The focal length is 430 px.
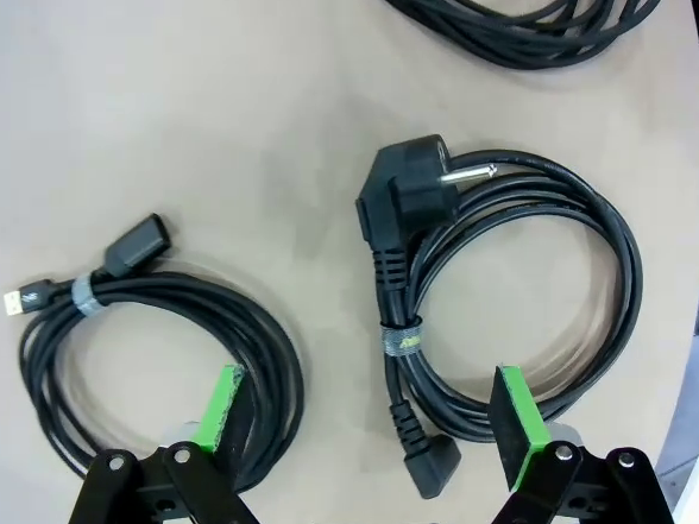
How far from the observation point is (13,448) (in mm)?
210

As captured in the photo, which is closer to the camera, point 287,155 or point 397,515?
point 287,155

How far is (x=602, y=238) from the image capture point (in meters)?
0.20

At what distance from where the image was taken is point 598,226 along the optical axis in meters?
0.19

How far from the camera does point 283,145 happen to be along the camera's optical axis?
7.14 inches

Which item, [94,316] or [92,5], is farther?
[94,316]

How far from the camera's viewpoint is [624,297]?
20.2 centimetres

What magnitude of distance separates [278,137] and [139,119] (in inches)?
2.59

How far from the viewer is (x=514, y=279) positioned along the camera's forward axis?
20.6cm

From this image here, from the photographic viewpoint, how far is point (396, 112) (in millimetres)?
182

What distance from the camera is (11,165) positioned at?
169 mm

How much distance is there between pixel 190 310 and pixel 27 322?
10.9 cm

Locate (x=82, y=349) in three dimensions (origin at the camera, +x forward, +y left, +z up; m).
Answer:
(0.197, 0.144, -0.046)

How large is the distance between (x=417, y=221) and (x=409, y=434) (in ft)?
0.34

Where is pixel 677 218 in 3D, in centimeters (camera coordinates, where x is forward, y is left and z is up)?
(20.6, -19.8, 2.8)

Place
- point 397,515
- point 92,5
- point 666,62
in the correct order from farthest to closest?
point 397,515 → point 666,62 → point 92,5

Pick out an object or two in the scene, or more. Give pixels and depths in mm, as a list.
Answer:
- power-plug coil [531,276]: 206 mm

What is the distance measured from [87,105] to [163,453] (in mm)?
163
